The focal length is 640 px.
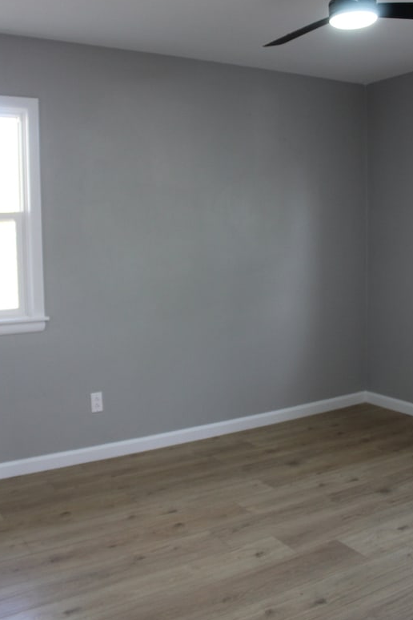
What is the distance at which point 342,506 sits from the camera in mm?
3309

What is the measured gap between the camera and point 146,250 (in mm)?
4066

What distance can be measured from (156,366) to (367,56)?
243cm

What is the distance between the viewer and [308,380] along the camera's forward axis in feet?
16.1

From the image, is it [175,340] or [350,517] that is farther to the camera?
[175,340]

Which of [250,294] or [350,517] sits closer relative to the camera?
[350,517]

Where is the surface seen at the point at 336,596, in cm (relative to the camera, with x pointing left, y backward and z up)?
(-50, -251, -110)

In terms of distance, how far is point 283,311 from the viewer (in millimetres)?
4699

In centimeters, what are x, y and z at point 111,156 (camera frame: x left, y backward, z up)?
(58, -388, 93)

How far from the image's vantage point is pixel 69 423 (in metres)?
3.91

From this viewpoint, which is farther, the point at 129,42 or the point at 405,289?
the point at 405,289

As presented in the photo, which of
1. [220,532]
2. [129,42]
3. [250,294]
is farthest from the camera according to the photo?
[250,294]

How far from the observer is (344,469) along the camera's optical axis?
151 inches

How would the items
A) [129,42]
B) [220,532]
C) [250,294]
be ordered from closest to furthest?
[220,532]
[129,42]
[250,294]

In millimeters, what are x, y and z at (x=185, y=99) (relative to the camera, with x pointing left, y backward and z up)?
(137, -4108, 1360)

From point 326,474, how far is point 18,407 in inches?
71.7

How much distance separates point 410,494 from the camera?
11.3ft

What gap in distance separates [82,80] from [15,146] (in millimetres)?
557

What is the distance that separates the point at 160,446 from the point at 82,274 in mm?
1242

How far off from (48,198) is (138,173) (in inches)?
23.7

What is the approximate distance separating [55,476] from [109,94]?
2277 mm

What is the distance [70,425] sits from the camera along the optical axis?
3.91m

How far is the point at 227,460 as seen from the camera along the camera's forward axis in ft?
13.1
